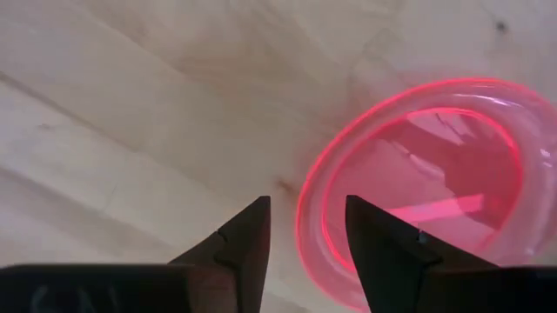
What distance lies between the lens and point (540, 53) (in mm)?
138

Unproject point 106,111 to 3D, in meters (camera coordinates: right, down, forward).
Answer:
(-0.086, -0.023, 0.138)

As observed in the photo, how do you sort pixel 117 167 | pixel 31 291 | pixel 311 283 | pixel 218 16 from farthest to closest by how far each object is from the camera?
pixel 311 283 → pixel 117 167 → pixel 218 16 → pixel 31 291

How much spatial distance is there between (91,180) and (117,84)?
0.189ft

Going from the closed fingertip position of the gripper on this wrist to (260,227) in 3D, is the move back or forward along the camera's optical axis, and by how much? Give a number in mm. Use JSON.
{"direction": "back", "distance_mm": 30}

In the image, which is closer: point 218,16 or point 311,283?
point 218,16

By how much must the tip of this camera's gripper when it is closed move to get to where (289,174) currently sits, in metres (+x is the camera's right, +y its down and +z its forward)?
(-0.005, -0.010, 0.050)

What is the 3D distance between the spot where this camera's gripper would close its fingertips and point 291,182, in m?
0.052

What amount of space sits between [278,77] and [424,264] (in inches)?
4.10

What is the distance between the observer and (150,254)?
0.177m

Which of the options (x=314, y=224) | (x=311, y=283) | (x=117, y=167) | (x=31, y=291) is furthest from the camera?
(x=311, y=283)

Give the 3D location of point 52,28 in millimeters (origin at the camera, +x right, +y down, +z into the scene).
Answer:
(-100, -57, 122)

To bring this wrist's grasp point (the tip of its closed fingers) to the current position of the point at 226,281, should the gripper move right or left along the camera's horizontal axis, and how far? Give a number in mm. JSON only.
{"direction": "left", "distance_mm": 20}

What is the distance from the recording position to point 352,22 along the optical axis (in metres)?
0.128

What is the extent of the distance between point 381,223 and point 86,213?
16.4 cm

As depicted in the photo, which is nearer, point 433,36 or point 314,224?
point 433,36

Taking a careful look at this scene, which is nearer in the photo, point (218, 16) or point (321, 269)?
point (218, 16)

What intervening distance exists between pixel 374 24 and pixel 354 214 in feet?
0.295

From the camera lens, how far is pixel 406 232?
73 mm

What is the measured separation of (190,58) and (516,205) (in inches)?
8.21

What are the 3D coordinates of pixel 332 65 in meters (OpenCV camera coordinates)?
(0.025, -0.045, 0.135)

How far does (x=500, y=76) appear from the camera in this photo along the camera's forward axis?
142 millimetres

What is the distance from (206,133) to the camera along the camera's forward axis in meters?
0.146

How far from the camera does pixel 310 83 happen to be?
13.8cm

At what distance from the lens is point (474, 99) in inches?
5.75

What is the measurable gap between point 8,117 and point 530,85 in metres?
0.263

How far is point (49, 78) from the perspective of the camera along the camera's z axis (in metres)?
0.131
